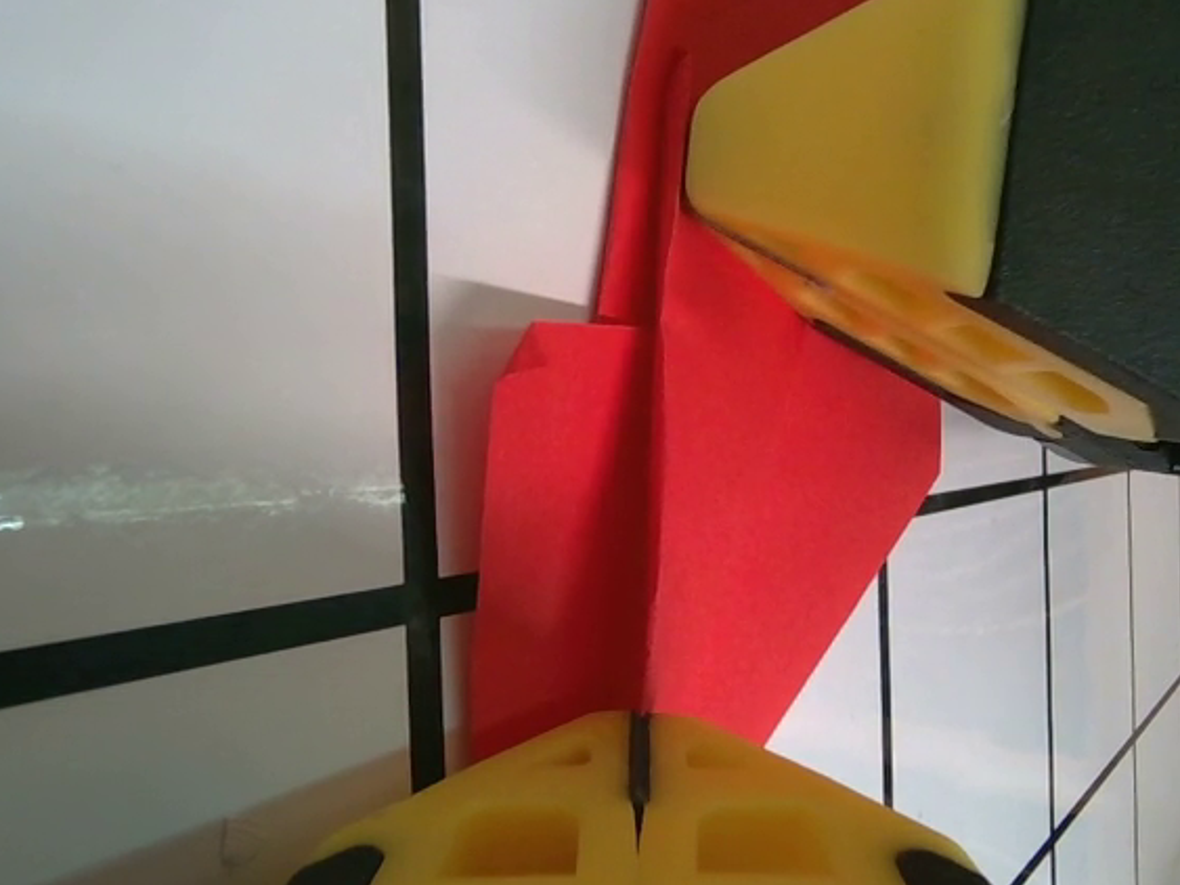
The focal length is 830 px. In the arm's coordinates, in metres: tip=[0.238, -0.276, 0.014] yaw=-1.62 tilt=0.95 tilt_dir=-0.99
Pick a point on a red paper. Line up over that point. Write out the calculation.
Red paper: at (707, 475)
Going straight down, the gripper lands at: (589, 741)
Gap right in the picture ~ 0.019 m
Gap up in the picture ~ 0.032 m
Picture right, in the arm's axes = (cos(yaw), sin(yaw)) = (cos(-1.62), sin(-1.62)) = (-0.049, -0.999)
Picture up, in the arm's axes = (-sin(yaw), cos(yaw)) = (0.999, -0.049)
Move = gap right * picture right + gap up * picture up = 0.019 * (-0.049, -0.999) + 0.032 * (0.999, -0.049) = (0.031, -0.021) m
New position = tip + move = (0.238, -0.276) + (0.031, -0.021) = (0.269, -0.297) m
Distance to move = sqrt(0.031**2 + (-0.021)**2) = 0.037 m
Already lined up (within 0.02 m)? 0.037 >= 0.02, so no
